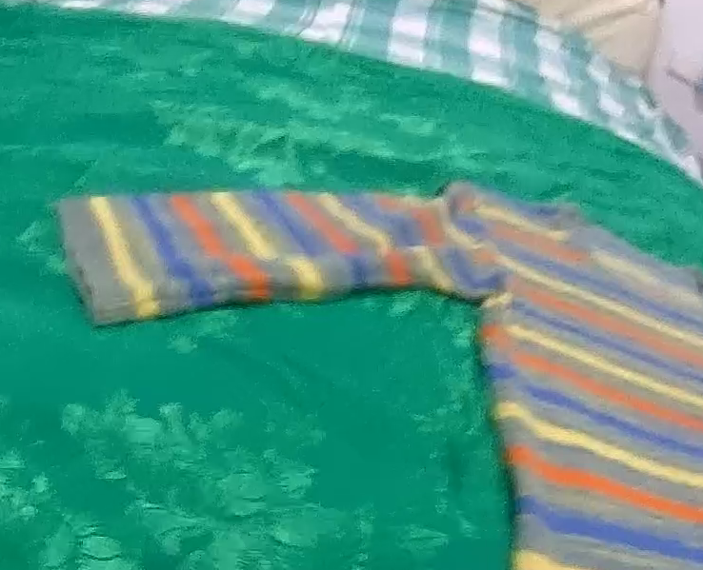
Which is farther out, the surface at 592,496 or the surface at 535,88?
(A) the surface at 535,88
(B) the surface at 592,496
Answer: A
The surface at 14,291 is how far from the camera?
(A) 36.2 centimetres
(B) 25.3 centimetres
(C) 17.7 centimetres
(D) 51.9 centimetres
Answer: B
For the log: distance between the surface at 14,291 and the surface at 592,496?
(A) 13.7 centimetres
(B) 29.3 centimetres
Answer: B
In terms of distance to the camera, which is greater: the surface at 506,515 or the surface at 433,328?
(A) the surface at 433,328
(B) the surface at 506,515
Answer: A
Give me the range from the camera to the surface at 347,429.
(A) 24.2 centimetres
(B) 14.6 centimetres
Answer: A
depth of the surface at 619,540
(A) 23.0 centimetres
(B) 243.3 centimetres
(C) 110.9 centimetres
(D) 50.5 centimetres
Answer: A
